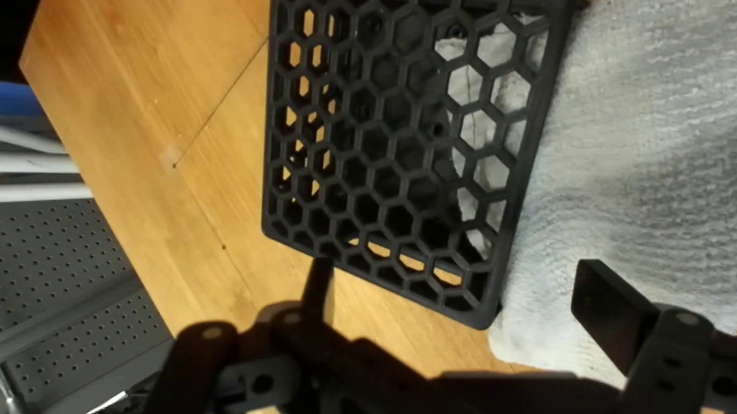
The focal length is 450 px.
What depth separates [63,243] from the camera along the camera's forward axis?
3.196ft

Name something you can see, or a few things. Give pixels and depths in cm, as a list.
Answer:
- towel (638,148): 15.4 cm
- basket (526,166): 16.8 cm

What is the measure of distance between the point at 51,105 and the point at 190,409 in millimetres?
539

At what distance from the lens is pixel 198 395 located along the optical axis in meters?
0.087

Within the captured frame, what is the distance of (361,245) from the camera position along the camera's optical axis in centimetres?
21.7

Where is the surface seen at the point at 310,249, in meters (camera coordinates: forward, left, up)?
(0.237, 0.031, -0.022)

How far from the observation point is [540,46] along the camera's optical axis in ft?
0.525

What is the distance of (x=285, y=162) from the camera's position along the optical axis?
23.2 centimetres

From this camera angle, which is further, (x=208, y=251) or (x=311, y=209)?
(x=208, y=251)

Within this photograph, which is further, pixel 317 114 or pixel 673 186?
pixel 317 114

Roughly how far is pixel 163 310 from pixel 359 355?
1.477ft

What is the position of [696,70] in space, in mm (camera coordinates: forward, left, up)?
(144, -105, 44)

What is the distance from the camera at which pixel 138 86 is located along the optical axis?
40.7 centimetres

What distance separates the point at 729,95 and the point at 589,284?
7.3cm

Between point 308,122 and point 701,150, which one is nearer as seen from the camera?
point 701,150

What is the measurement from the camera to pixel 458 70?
0.582ft

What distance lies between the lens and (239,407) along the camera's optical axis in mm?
111

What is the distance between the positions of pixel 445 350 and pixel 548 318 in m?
0.115
